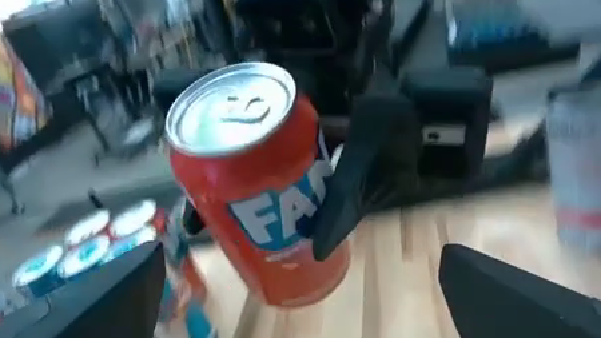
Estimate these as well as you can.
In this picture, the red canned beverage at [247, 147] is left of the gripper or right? That's left.
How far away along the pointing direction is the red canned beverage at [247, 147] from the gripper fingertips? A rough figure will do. The red canned beverage at [247, 147] is 5 cm ahead.
